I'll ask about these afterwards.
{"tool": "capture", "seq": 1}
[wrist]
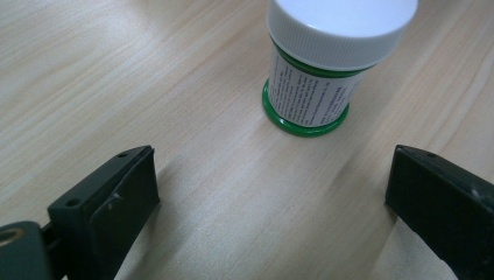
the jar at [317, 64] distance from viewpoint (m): 0.072
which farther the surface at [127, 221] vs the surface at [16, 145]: surface at [16, 145]
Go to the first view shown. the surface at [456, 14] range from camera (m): 0.147
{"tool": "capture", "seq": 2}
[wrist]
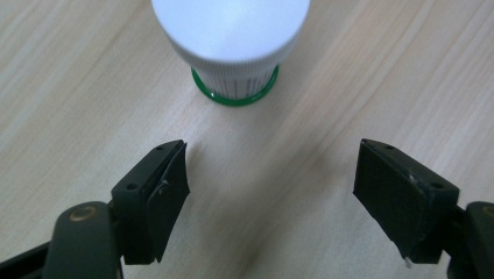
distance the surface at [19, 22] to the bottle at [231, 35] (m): 0.115
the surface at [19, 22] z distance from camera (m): 0.113
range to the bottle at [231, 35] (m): 0.062
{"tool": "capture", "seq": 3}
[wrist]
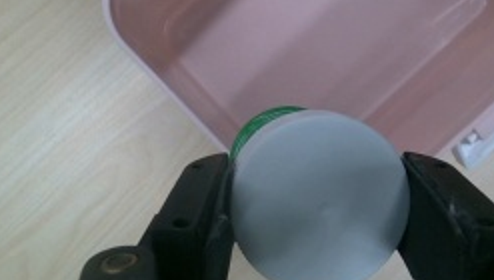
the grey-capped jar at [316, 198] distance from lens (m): 0.092
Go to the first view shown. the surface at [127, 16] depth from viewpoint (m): 0.145
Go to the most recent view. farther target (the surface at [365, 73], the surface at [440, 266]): surface at [365, 73]
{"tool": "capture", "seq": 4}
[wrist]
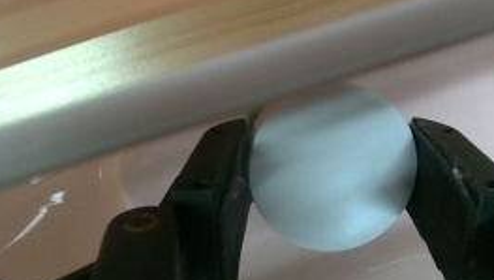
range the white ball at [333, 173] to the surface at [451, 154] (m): 0.025
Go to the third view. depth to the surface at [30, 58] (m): 0.305
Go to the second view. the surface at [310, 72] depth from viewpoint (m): 0.120
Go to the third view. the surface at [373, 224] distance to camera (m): 0.093
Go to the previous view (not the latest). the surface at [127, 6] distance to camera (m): 0.207
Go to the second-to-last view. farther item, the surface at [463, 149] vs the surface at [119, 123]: surface at [119, 123]
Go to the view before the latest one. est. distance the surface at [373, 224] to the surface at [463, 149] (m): 0.146
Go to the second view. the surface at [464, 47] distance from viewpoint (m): 0.125
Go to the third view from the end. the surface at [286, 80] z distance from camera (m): 0.120
